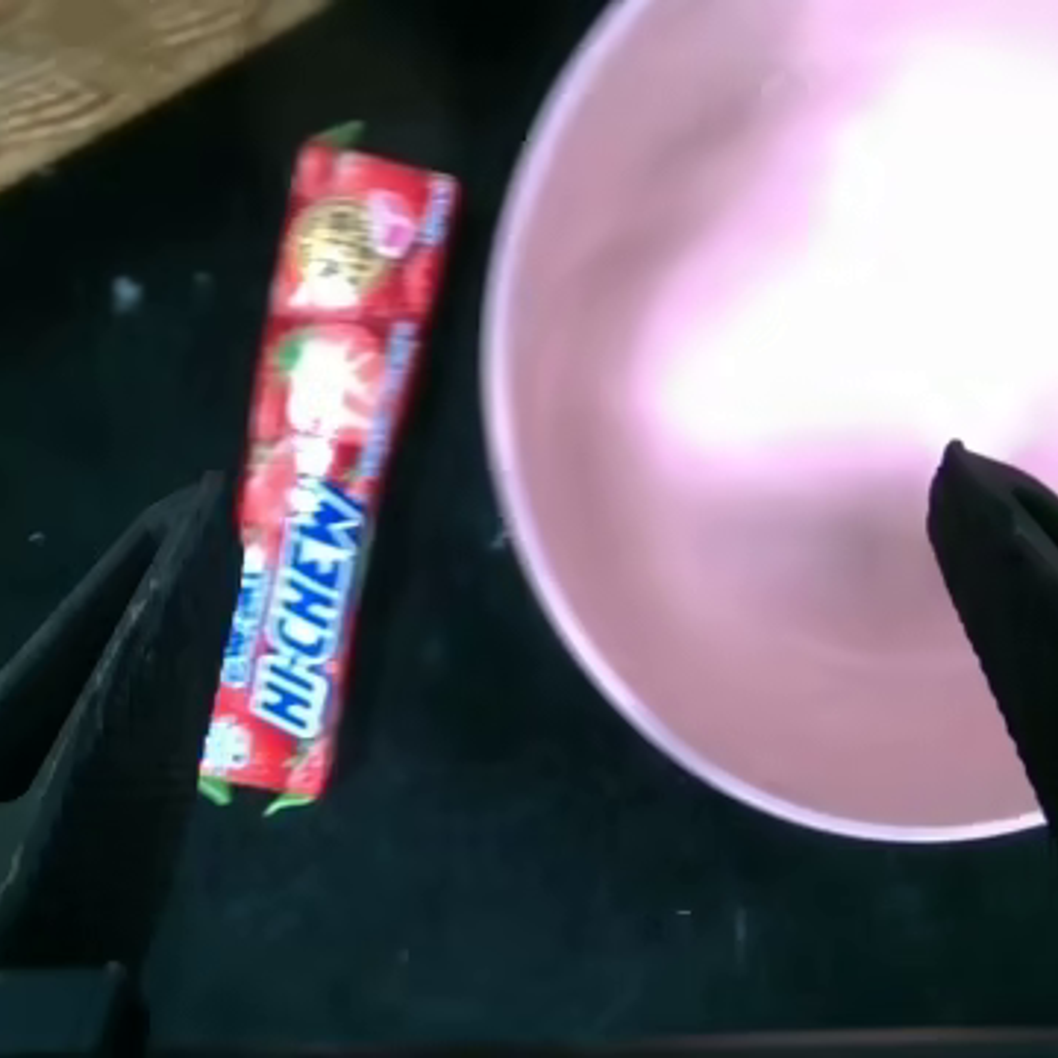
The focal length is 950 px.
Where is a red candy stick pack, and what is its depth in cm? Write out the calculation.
Position in the image: (321, 589)
Endpoints: (250, 786), (381, 156)
Apparent size = sqrt((381 - 250)^2 + (786 - 156)^2) = 643 px
Real size: about 12.4 cm
Distance = focal length * real size / apparent size = 950 * 12.4 / 643 = 18.3 cm
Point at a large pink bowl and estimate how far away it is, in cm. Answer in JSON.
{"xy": [938, 383], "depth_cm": 19.9}
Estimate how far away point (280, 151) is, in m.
0.188
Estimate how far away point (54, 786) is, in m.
0.073
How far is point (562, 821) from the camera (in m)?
0.214
